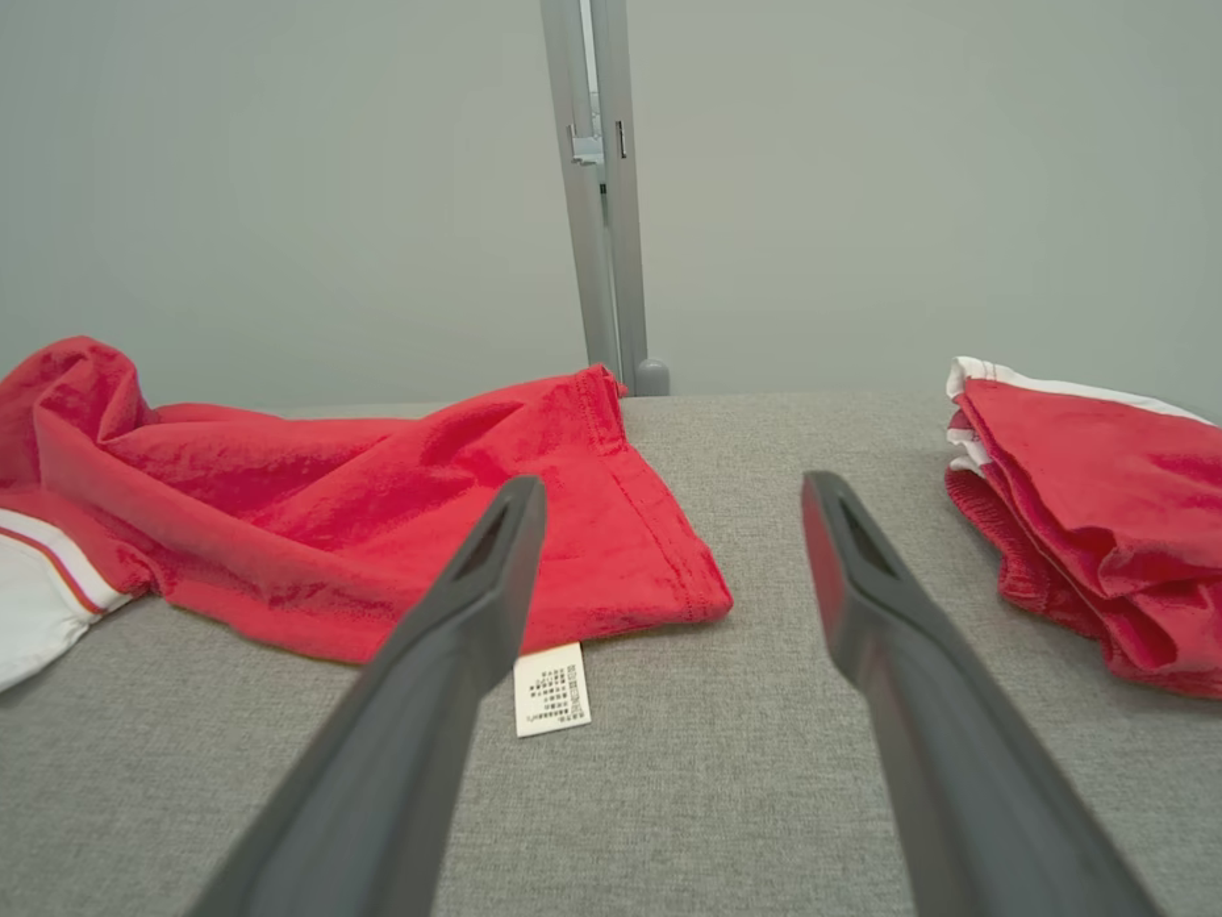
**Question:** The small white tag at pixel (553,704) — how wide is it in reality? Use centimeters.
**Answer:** about 2.6 cm

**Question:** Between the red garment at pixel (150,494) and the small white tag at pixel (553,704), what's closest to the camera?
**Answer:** the small white tag

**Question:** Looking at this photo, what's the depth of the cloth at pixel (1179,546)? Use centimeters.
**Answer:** about 20.6 cm

